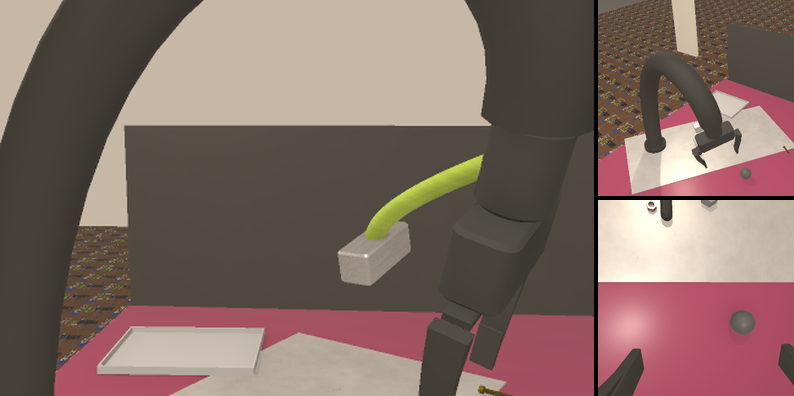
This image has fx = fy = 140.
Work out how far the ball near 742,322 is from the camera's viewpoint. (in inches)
about 8.2 inches
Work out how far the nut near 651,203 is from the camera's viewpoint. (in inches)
about 8.1 inches
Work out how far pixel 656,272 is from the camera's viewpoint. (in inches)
about 8.4 inches
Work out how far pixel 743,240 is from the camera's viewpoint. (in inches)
about 9.6 inches
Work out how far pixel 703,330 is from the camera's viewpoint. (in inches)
about 9.2 inches
